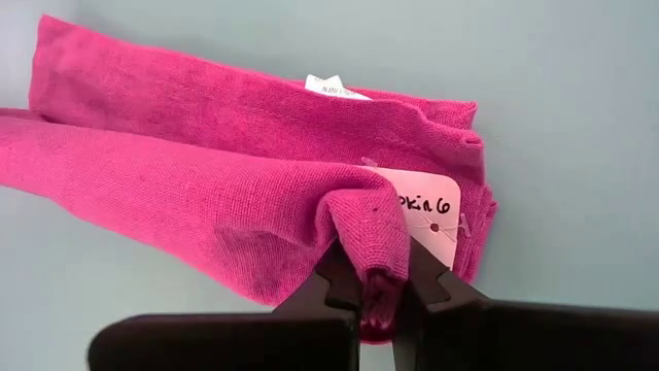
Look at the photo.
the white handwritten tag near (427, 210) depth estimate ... 103mm.
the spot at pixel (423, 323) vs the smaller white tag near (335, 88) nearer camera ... The spot at pixel (423, 323).
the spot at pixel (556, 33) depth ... 106mm.
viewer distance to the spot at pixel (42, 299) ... 179mm.
